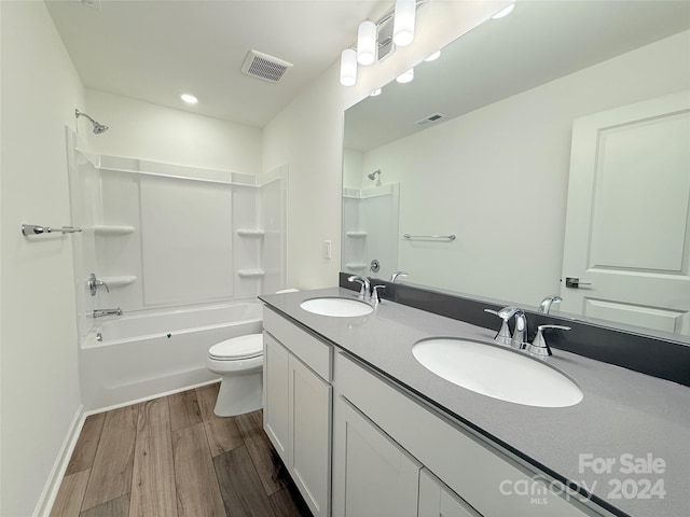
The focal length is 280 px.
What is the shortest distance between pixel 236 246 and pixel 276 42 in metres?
1.97

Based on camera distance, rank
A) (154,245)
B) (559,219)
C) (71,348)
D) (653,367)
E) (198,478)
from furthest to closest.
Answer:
(154,245) → (71,348) → (198,478) → (559,219) → (653,367)

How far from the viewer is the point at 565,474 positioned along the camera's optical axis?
0.41 metres

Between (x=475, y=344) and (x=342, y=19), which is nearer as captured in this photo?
(x=475, y=344)

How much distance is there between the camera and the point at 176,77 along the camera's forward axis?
210 cm

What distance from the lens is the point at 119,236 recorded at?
2.49 meters

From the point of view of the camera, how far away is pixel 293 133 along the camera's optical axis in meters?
2.42

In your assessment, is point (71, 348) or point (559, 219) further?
point (71, 348)

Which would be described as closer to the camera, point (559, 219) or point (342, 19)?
point (559, 219)

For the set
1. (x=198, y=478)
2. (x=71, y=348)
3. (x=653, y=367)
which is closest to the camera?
(x=653, y=367)

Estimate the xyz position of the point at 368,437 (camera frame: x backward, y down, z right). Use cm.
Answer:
(-80, 52, 7)

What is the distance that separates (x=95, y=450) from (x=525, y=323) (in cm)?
228

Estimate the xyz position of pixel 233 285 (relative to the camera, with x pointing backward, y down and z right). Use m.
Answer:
(-3.08, 0.30, -1.23)

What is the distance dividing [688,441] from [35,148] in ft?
7.68

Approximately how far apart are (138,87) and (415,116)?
7.66 ft

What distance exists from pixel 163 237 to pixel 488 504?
3028mm

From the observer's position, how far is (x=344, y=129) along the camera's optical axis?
70.7 inches

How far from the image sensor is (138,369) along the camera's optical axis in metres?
2.06

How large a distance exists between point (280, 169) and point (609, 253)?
2.41 meters

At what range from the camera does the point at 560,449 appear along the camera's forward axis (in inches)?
18.1

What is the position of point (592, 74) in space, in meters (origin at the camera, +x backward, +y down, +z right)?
(-0.80, -0.53, 0.71)

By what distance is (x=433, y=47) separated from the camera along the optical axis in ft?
4.11

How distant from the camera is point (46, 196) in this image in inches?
55.2
